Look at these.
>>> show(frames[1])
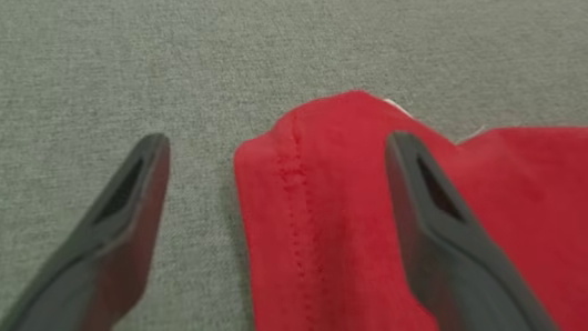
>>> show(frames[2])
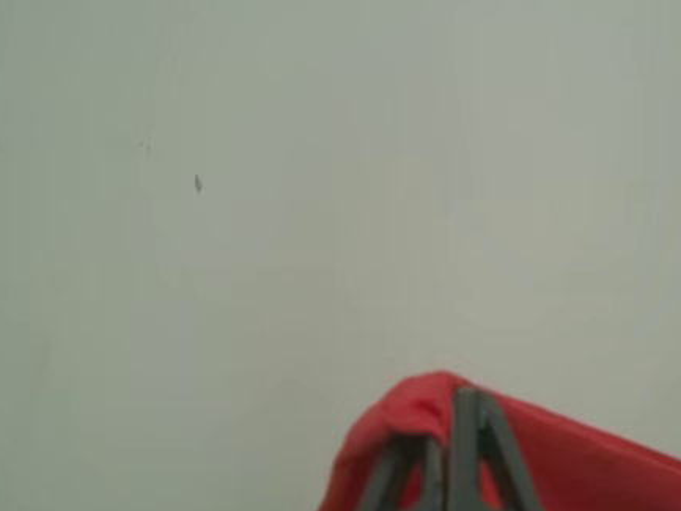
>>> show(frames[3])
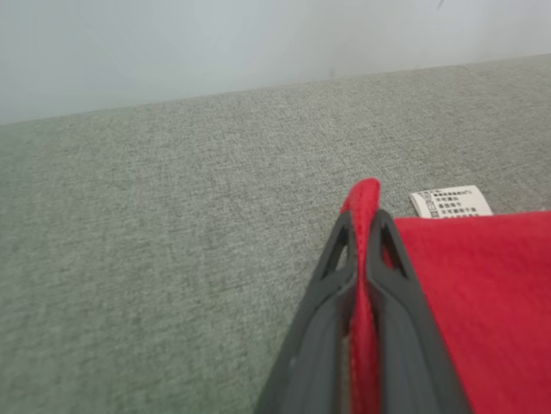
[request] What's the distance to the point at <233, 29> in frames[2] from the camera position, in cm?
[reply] About 40.7 cm from the camera.
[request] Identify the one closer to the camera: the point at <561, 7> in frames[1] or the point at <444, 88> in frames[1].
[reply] The point at <444, 88> in frames[1] is nearer.
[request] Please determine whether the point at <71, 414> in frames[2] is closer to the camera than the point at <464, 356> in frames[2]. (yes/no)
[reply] yes
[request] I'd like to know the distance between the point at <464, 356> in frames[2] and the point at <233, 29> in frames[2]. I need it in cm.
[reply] About 23.8 cm.
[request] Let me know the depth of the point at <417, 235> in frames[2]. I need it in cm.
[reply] I'd say 46.5 cm.
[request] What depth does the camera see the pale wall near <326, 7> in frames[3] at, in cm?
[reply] Depth: 29.8 cm.
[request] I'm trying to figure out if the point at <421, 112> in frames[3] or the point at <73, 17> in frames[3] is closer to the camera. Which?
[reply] The point at <421, 112> in frames[3] is closer.
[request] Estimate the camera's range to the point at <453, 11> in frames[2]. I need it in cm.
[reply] It's 44.9 cm away.
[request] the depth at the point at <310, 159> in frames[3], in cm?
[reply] 14.7 cm or so.
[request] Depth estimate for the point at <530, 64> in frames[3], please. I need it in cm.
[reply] Estimated at 22.6 cm.
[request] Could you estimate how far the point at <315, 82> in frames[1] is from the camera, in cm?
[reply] It's 19.3 cm away.
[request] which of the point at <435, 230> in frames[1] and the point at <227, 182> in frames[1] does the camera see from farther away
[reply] Probably the point at <227, 182> in frames[1].
